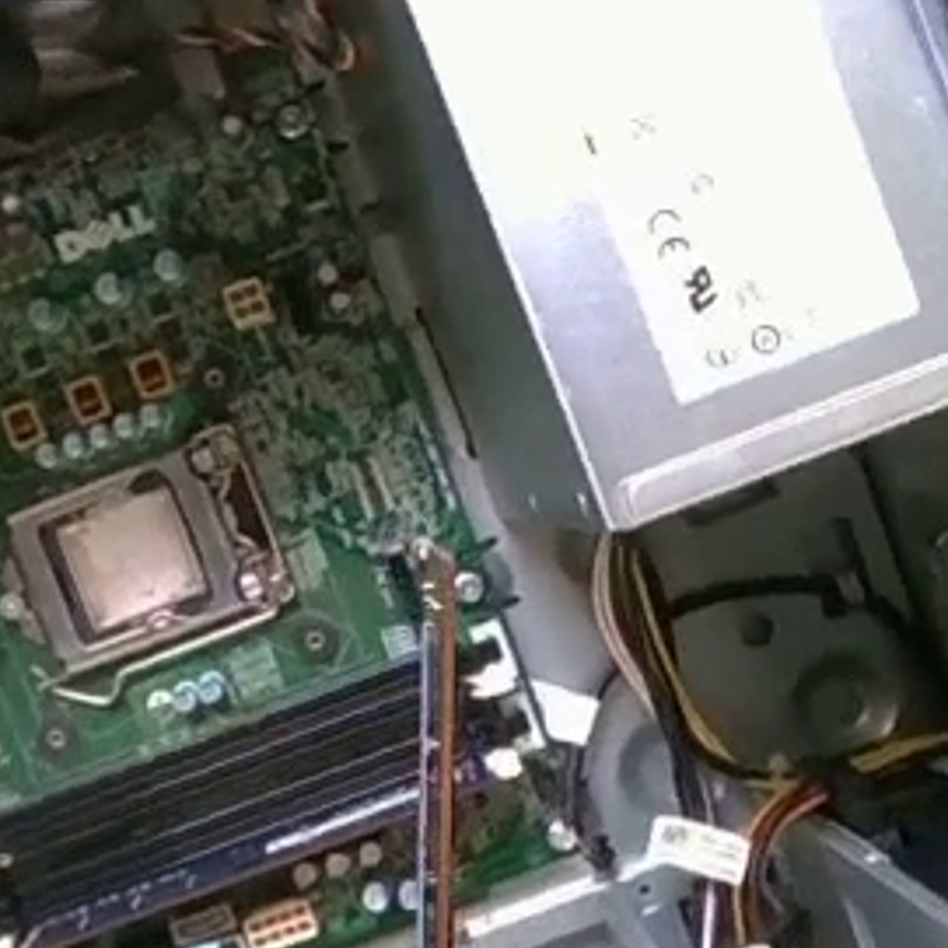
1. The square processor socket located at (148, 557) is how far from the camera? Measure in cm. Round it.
approx. 37 centimetres
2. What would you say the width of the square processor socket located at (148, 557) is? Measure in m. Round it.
approx. 0.07 metres
